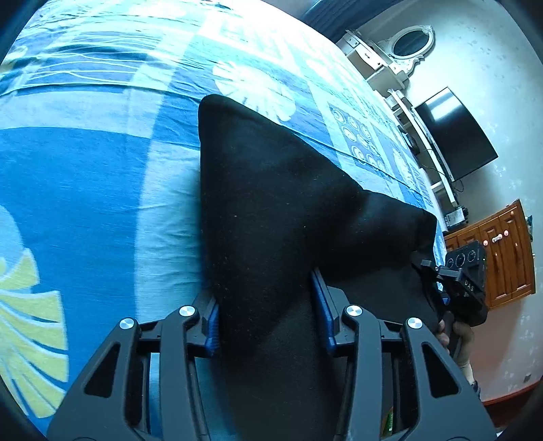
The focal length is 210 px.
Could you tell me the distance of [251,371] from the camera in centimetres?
7.8

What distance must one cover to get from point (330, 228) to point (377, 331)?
0.242ft

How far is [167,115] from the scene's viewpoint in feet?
0.46

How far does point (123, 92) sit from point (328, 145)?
249 millimetres

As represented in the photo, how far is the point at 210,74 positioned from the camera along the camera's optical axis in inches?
7.40

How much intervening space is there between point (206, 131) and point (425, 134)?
1971 mm

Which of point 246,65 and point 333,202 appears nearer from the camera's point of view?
point 333,202

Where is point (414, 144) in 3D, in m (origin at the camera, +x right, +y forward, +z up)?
(1.244, 1.427, 0.656)

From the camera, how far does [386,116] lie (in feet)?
2.26

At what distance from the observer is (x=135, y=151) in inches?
4.53

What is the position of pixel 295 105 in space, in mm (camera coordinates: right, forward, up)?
(34, 260, 159)

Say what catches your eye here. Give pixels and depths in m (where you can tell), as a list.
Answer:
- wall TV (455, 135)
- black pants (271, 203): 0.108 m
- blue patterned bed sheet (85, 187)

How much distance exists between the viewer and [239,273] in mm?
93

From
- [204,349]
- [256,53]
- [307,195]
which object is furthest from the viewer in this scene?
[256,53]

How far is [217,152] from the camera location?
0.369 feet

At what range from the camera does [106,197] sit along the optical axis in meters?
0.10

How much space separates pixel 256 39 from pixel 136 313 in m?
0.49

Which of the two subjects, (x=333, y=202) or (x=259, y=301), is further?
(x=333, y=202)
